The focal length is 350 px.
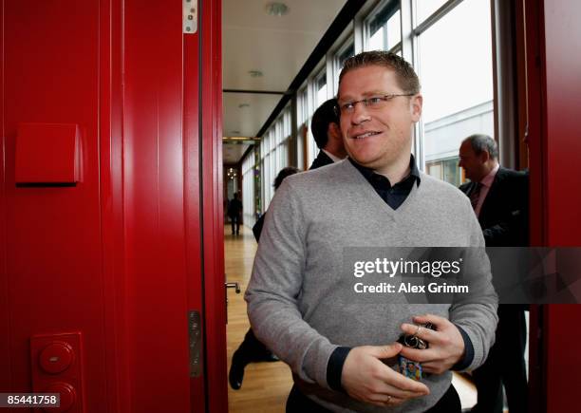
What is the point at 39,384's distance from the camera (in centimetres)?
69

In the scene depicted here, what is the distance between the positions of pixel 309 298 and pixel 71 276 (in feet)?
1.81

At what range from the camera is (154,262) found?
2.69 feet

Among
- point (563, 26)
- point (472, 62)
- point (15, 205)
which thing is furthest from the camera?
point (472, 62)

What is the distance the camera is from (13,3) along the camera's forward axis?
686 mm

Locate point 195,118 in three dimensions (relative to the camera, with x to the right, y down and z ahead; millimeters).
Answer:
(-233, -215, 863)

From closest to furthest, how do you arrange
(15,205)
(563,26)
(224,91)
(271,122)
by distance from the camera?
(15,205) → (563,26) → (224,91) → (271,122)

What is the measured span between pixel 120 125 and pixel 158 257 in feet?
1.00

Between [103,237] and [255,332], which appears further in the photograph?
[255,332]

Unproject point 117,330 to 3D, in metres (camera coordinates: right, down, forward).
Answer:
(-0.37, 0.27, 0.76)

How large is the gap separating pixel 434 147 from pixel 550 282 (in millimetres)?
2207

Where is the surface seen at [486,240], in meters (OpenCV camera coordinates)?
(1.05, 0.18, 1.90)

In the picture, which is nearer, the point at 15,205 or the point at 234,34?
the point at 15,205

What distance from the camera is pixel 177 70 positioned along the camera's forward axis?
830mm

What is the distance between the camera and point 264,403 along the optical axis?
2.37 meters

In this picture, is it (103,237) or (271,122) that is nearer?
(103,237)

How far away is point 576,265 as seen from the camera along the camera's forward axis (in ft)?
3.76

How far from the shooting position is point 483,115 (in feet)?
8.22

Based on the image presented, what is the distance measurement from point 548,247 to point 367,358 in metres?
0.80

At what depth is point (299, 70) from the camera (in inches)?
262

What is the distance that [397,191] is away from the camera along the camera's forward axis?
1.06m

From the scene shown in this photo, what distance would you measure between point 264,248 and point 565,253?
0.98 metres

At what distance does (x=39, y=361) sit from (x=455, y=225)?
1.06 m
